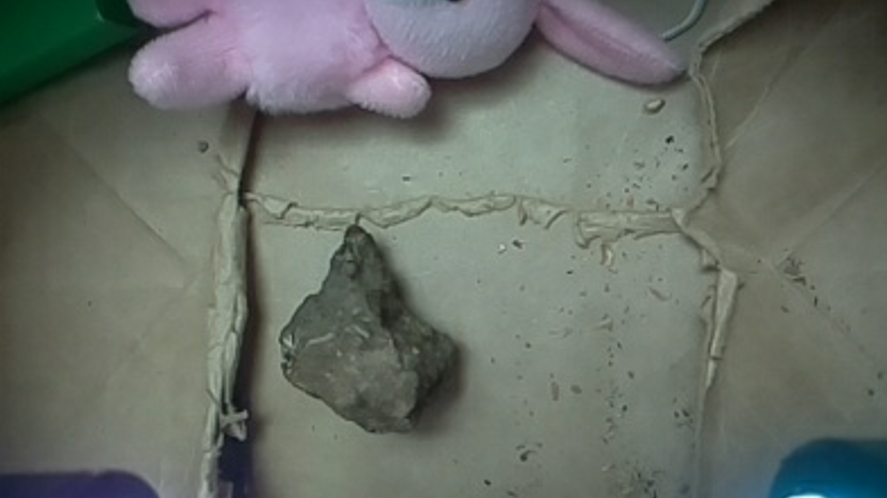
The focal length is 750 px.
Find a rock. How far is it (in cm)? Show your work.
Position in the image: (360, 351)
Edge pixels: (312, 297), (439, 380)
Size in pixels = √((439 - 312)² + (380 - 297)²) = 152 px
Physical size ≈ 3.1 cm
Depth = focal length × physical size / size in pixels = 750 × 3.1 / 152 = 15.3 cm
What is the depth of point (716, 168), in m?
0.157
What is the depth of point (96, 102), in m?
0.180
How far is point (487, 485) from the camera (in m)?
0.173
